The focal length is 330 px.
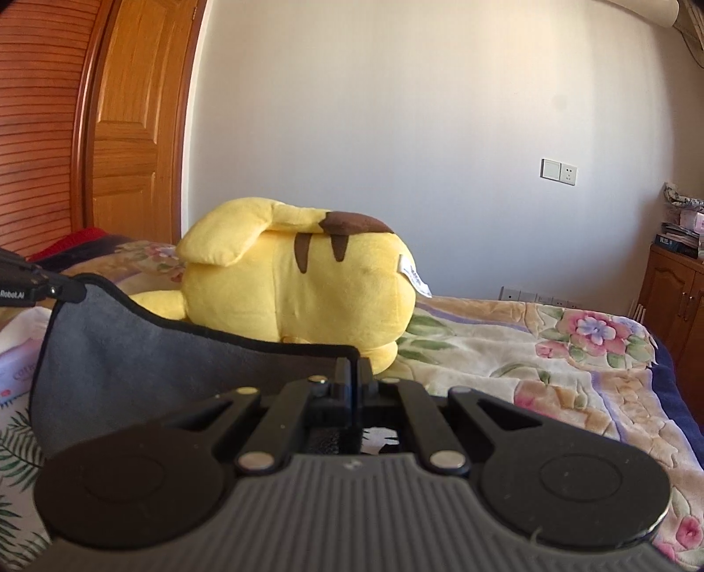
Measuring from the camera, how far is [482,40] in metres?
1.00

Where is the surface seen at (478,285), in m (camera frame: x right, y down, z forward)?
(0.541, -0.015, 1.347)

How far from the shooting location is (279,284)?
44.6 cm

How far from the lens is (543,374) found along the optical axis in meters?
0.44

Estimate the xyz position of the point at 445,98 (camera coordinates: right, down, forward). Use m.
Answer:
(0.379, -0.788, 1.147)

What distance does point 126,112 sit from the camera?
41.97 inches

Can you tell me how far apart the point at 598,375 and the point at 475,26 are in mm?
1401

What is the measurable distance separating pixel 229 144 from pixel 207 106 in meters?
0.29

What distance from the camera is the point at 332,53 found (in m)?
1.20

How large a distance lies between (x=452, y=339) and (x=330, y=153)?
1104mm

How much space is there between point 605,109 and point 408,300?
138.4 centimetres

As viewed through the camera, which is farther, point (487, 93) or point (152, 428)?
point (487, 93)

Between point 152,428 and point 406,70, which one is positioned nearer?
point 152,428

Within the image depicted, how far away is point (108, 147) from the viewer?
3.391 ft

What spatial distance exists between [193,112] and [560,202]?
190.3cm

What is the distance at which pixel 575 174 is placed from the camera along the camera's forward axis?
107.3cm

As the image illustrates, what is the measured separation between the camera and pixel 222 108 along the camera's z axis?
1419mm

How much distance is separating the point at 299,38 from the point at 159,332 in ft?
5.25

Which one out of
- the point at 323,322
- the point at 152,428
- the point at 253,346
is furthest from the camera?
the point at 323,322

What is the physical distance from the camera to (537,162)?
1116 millimetres

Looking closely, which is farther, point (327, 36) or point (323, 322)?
point (327, 36)

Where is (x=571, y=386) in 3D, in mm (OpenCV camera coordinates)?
(339, 152, 409)

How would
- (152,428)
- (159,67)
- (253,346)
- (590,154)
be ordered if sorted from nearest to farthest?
1. (152,428)
2. (253,346)
3. (590,154)
4. (159,67)
